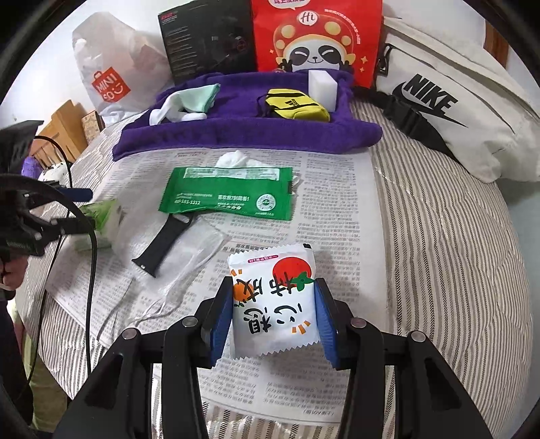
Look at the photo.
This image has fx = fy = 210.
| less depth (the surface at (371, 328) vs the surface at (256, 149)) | the surface at (371, 328) |
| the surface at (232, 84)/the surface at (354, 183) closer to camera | the surface at (354, 183) |
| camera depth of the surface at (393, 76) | 24.0 cm |
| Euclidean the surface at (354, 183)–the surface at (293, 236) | 8.6 cm |
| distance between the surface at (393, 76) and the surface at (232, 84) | 30.4 cm |
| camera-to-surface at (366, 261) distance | 14.7 cm |
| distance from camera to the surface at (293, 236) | 16.5 cm |
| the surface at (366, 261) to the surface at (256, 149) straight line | 17.1 cm |
